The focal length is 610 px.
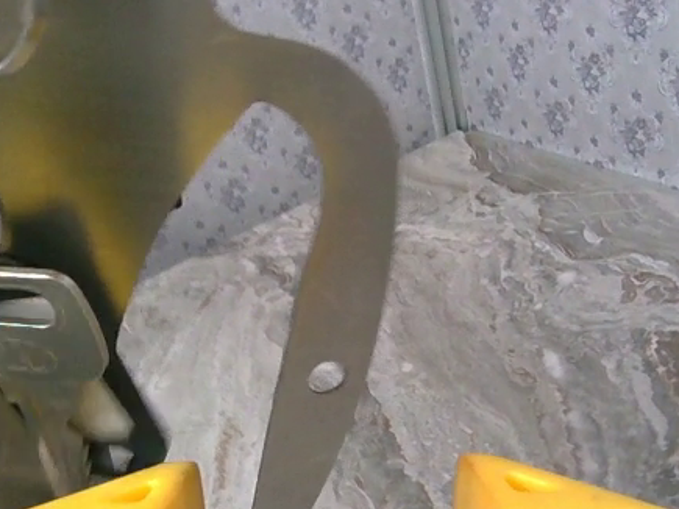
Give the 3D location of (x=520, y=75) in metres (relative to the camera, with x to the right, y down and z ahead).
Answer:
(0.234, -0.232, 0.795)

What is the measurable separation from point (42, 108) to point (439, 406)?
16.48 inches

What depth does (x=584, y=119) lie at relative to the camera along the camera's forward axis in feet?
2.408

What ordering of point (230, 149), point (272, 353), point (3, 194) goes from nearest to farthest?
1. point (3, 194)
2. point (272, 353)
3. point (230, 149)

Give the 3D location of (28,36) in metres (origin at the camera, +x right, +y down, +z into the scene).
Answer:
(-0.042, -0.030, 0.082)

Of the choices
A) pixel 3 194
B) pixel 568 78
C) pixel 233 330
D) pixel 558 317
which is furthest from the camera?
pixel 568 78

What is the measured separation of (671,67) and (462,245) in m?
0.267

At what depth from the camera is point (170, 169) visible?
0.331ft

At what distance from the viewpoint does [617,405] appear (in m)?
0.426

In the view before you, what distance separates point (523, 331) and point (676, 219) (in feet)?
0.691

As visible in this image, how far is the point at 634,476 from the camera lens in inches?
14.88

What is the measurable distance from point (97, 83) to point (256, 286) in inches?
23.34

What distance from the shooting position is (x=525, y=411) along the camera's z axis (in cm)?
44.1

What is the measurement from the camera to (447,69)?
35.54 inches

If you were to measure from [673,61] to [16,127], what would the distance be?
0.660 meters

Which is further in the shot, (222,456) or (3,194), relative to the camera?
(222,456)

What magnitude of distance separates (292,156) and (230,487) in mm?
512

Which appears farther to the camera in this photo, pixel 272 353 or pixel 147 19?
pixel 272 353

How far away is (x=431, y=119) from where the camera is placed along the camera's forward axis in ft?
3.109

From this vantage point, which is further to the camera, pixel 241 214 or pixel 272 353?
pixel 241 214

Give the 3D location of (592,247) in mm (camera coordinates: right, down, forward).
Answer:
(240, -7, 585)

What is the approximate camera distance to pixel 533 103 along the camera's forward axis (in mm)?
797

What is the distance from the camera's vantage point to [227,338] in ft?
1.996
